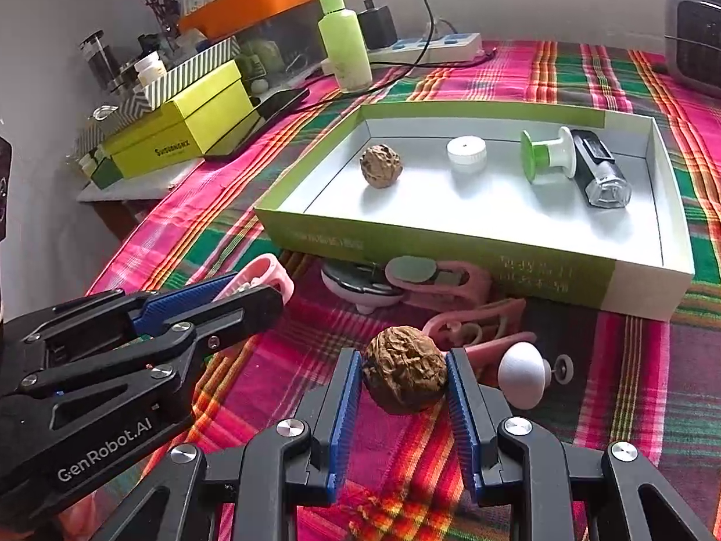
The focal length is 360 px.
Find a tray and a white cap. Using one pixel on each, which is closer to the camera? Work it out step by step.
Tray: at (460, 252), depth ≈ 15.9 cm
White cap: at (467, 150), depth ≈ 22.7 cm
Comparison: 15.9 < 22.7
Closer: tray
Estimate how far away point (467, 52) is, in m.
0.413
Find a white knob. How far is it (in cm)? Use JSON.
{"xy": [524, 374], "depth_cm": 12.3}
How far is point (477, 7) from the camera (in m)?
0.504
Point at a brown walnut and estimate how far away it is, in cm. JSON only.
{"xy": [405, 377], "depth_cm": 10.6}
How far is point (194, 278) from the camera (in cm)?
24.5
